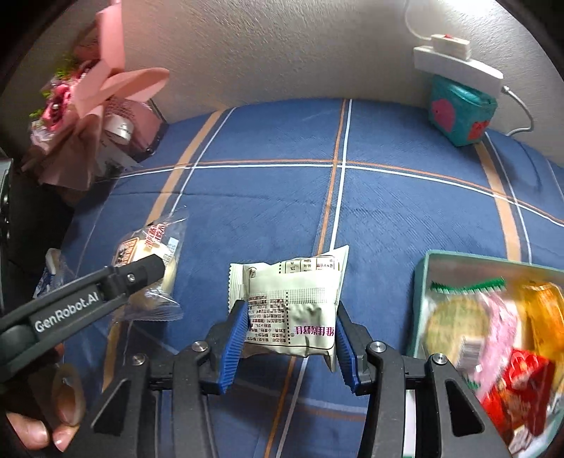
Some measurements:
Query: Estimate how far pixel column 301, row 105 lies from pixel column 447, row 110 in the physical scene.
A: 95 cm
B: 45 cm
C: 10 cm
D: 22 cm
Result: D: 22 cm
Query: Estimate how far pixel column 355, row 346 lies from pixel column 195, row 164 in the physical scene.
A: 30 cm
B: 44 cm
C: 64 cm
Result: A: 30 cm
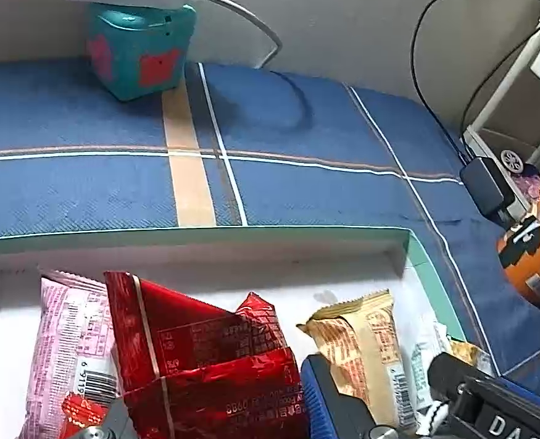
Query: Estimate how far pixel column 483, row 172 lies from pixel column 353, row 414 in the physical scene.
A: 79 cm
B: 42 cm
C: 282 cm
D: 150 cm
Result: B: 42 cm
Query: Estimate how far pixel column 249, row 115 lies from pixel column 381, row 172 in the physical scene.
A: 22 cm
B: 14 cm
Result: B: 14 cm
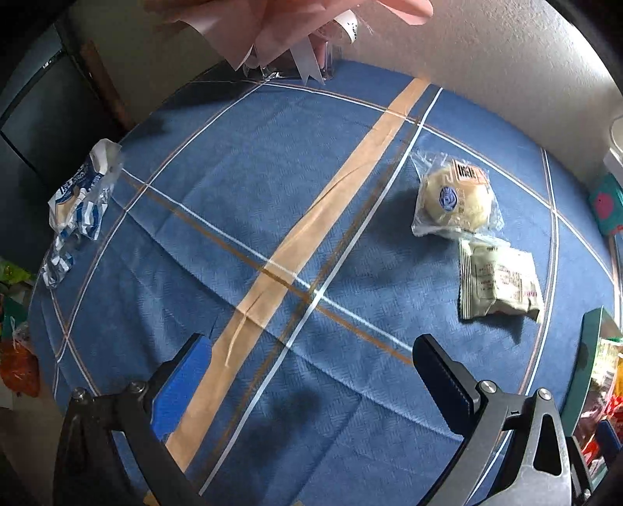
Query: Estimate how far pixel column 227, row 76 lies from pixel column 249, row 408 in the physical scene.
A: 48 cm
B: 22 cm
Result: A: 48 cm
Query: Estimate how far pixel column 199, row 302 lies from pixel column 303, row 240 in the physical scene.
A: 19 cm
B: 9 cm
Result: B: 9 cm
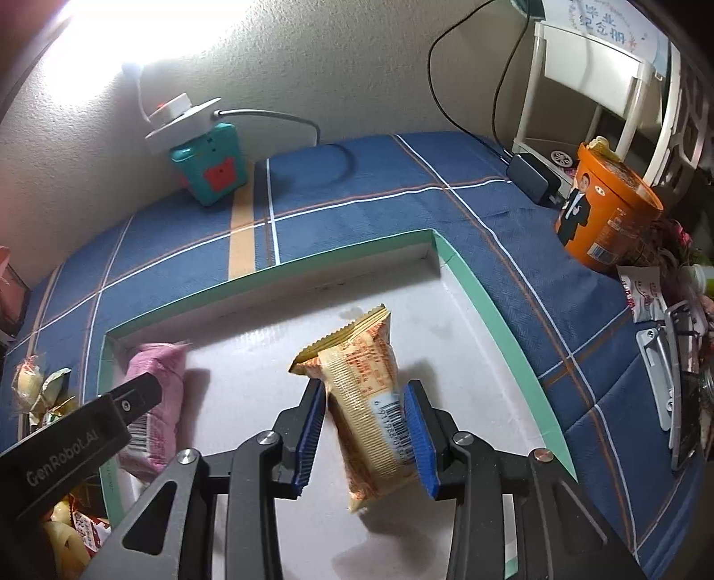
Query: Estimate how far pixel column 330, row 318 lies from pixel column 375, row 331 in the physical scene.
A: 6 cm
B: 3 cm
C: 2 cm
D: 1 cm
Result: A: 6 cm
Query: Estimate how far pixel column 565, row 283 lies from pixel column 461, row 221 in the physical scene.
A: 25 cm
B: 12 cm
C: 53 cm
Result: B: 12 cm
